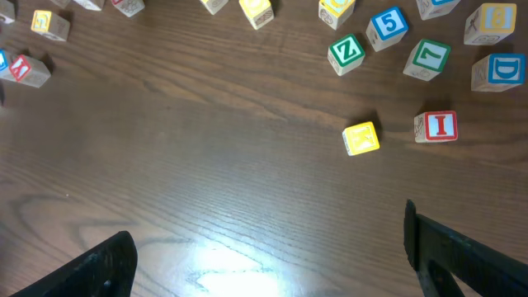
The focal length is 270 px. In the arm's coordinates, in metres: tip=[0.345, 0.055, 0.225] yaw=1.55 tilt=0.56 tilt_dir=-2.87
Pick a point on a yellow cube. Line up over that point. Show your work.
Yellow cube: at (360, 137)
Going straight down, the gripper lands at: (296, 196)
Offset right in the image ≈ 0.070 m
Offset up in the image ≈ 0.066 m
Image right, in the arm's axes = (cos(yaw), sin(yaw)) = (cos(1.55), sin(1.55)) = (0.021, 1.000)
Image up, in the arm's axes = (-sin(yaw), cos(yaw)) = (-1.000, 0.021)
Move = offset right × image right + offset up × image up = 0.070 × (0.021, 1.000) + 0.066 × (-1.000, 0.021) = (-0.065, 0.071) m
New position = tip + move = (0.345, 0.055) + (-0.065, 0.071) = (0.280, 0.126) m
Distance to move = √((-0.065)² + 0.071²) = 0.096 m
Already lined up (within 0.02 m)? 0.096 ≥ 0.02, so no
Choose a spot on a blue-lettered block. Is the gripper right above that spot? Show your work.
Blue-lettered block: at (388, 28)
Going straight down, the gripper lands at: (296, 196)
Offset right in the image ≈ 0.102 m
Offset up in the image ≈ 0.184 m
Image right, in the arm's axes = (cos(yaw), sin(yaw)) = (cos(1.55), sin(1.55)) = (0.021, 1.000)
Image up, in the arm's axes = (-sin(yaw), cos(yaw)) = (-1.000, 0.021)
Move = offset right × image right + offset up × image up = 0.102 × (0.021, 1.000) + 0.184 × (-1.000, 0.021) = (-0.182, 0.106) m
New position = tip + move = (0.345, 0.055) + (-0.182, 0.106) = (0.163, 0.161) m
Distance to move = √((-0.182)² + 0.106²) = 0.211 m
Lined up (within 0.02 m)? 0.211 ≥ 0.02, so no
